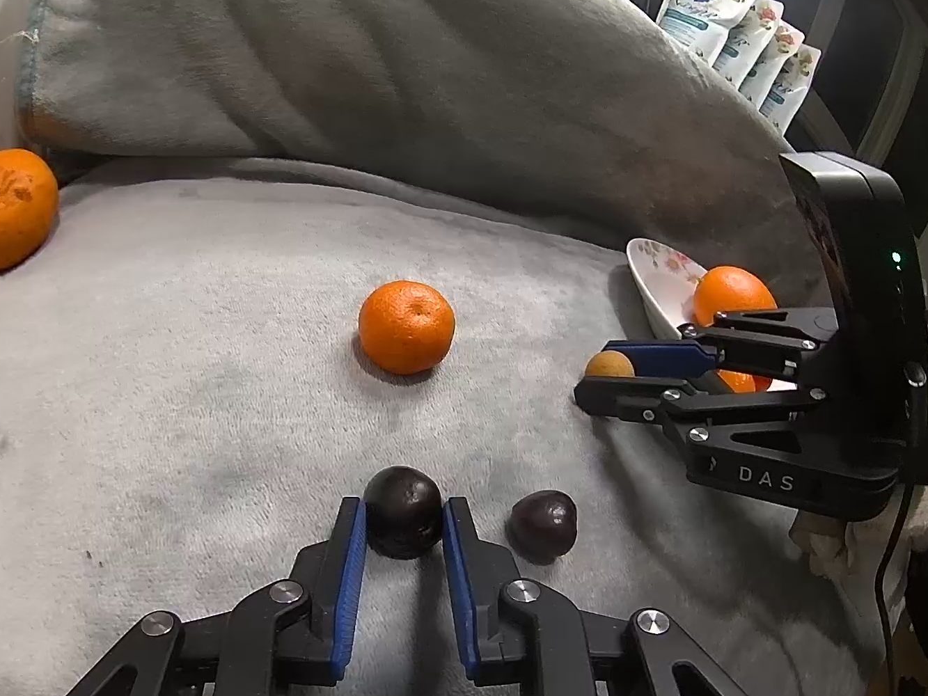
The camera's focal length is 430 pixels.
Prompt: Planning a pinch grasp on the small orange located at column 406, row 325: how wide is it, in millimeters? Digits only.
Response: 36

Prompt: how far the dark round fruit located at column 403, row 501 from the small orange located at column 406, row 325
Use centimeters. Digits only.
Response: 6.5

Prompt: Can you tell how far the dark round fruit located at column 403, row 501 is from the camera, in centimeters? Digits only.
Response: 11.7

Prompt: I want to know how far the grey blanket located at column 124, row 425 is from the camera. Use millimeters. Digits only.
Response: 122

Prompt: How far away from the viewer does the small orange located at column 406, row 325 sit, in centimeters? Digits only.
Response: 15.2

